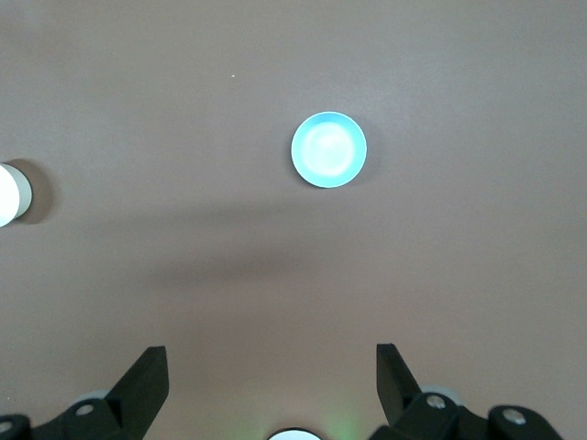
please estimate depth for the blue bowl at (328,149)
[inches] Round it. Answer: approximately 24 in
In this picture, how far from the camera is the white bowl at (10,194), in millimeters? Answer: approximately 580 mm
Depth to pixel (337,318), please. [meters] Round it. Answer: approximately 0.67 m
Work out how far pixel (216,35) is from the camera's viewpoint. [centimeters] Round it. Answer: approximately 57 cm
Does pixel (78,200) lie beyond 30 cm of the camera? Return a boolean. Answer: true
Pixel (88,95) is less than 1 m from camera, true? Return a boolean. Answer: true
